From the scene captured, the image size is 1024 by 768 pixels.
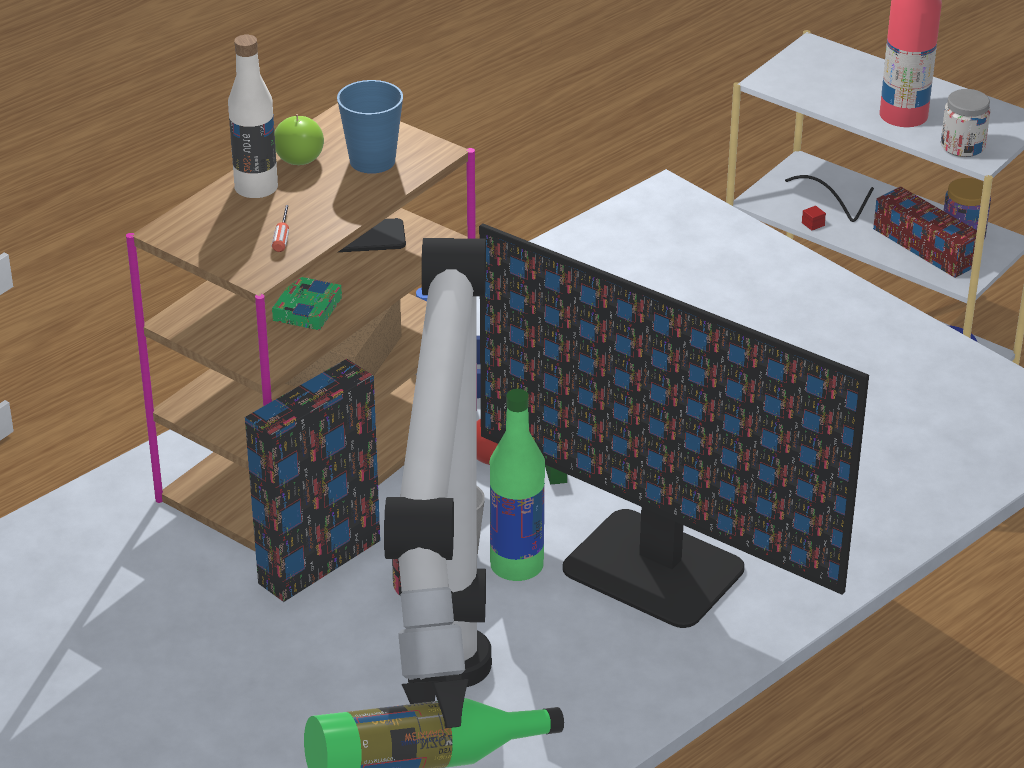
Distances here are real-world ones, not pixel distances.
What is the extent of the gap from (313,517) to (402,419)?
14.90 inches

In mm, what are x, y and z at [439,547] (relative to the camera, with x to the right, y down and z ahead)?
(-82, 186, 2853)

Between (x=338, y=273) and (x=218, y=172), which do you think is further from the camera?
(x=218, y=172)

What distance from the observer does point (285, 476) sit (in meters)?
3.372

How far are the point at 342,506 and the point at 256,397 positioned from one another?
0.729ft

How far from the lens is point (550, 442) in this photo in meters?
3.532

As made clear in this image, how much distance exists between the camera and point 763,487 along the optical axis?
10.924 ft

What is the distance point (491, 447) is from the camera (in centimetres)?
368.9

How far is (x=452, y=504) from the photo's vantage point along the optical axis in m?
2.865

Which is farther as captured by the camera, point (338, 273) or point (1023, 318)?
point (1023, 318)

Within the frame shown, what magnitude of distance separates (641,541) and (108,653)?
75.7cm

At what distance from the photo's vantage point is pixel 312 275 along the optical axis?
3.571 meters

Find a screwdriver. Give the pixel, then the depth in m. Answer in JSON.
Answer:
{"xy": [281, 234], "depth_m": 3.351}

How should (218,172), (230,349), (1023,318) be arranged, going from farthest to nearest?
(218,172), (1023,318), (230,349)

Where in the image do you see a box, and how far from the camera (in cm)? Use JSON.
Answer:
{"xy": [307, 303], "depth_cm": 347.7}

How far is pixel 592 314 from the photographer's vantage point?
3.351 metres

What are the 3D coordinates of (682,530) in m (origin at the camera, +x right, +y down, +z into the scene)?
(0.239, 0.205, 3.515)

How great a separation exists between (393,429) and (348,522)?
28.9cm

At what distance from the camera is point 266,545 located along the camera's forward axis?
3.456 meters
